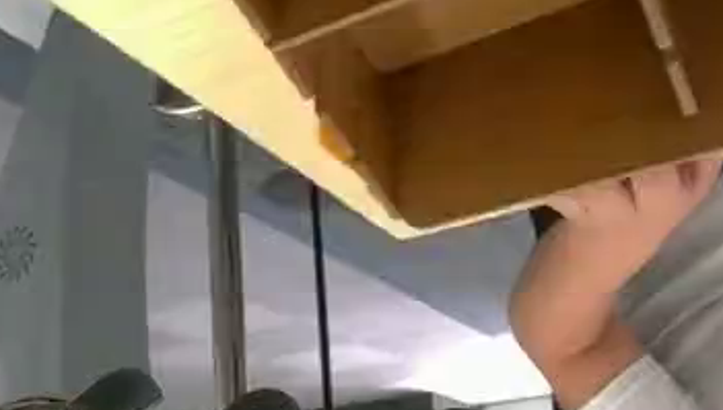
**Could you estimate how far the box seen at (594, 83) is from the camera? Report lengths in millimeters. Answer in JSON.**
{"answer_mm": 303}

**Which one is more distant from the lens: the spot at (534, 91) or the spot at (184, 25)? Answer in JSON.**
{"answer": "spot at (184, 25)"}

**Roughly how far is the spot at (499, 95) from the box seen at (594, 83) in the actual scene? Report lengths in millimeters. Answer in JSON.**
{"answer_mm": 32}

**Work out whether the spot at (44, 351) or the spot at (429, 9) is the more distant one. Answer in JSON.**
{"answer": "spot at (44, 351)"}

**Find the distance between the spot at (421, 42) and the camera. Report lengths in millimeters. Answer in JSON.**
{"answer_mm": 331}

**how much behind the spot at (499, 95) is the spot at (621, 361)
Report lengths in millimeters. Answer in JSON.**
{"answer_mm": 523}

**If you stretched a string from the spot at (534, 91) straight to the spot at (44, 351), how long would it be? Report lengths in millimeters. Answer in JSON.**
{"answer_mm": 1184}

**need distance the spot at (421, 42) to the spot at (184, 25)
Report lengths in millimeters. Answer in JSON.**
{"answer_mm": 152}

